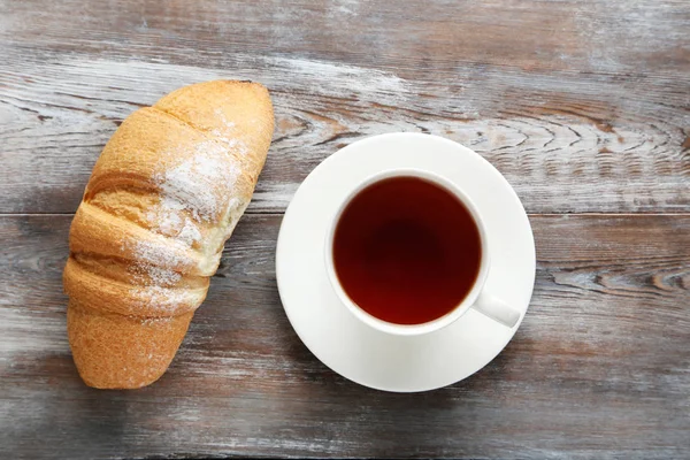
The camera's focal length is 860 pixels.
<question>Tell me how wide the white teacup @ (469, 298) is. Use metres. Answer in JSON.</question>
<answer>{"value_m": 0.081}</answer>
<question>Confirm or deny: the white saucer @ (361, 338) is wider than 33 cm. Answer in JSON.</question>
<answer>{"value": false}</answer>
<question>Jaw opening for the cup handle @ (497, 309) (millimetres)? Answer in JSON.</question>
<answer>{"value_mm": 11}</answer>
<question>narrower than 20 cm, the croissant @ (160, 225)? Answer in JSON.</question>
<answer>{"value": true}</answer>
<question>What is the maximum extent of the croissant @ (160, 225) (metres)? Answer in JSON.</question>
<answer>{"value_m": 0.183}</answer>
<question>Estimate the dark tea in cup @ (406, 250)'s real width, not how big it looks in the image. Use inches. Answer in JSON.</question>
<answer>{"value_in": 3.1}</answer>
